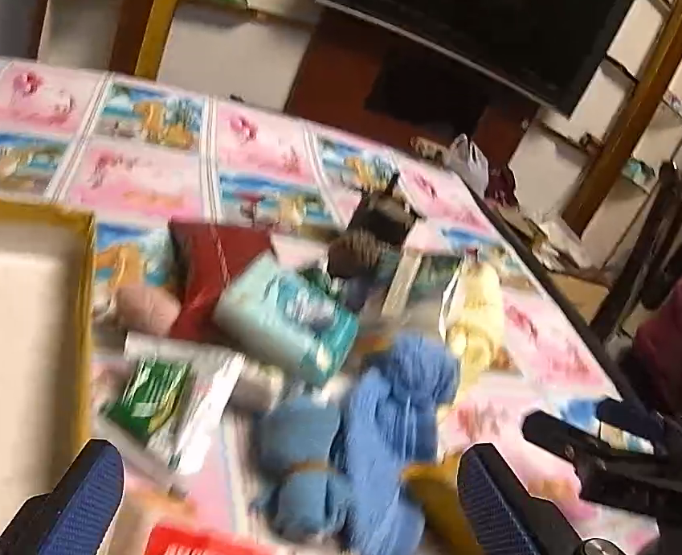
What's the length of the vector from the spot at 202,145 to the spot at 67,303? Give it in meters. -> 0.32
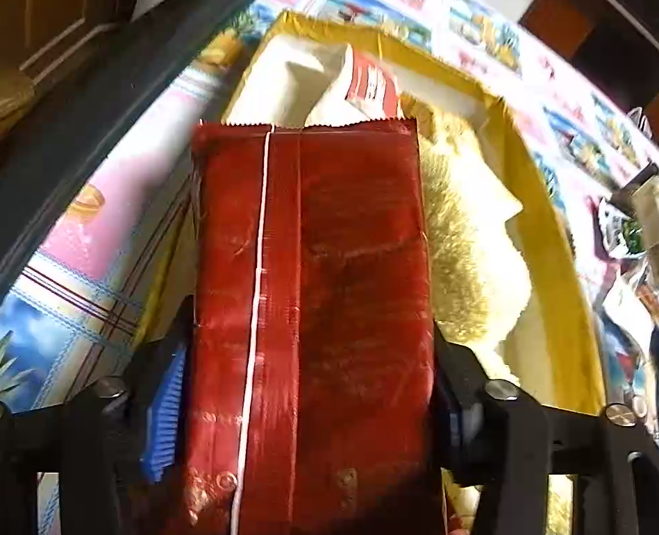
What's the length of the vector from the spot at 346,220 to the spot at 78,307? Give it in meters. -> 0.11
